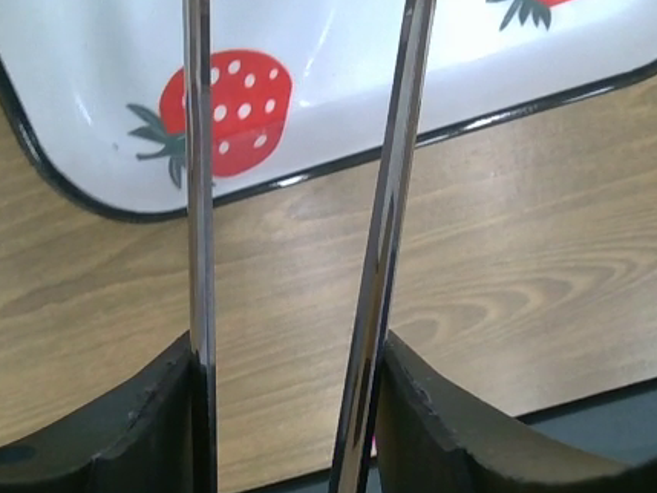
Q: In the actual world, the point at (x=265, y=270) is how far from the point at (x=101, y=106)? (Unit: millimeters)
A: around 94 mm
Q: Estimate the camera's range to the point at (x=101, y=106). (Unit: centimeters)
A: around 22.2 cm
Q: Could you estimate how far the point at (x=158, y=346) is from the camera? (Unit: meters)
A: around 0.268 m
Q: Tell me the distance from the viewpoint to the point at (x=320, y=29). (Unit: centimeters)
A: around 22.4 cm
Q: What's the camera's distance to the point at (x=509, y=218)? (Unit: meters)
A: around 0.267 m
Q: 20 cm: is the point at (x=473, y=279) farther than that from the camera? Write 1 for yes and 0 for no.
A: 1
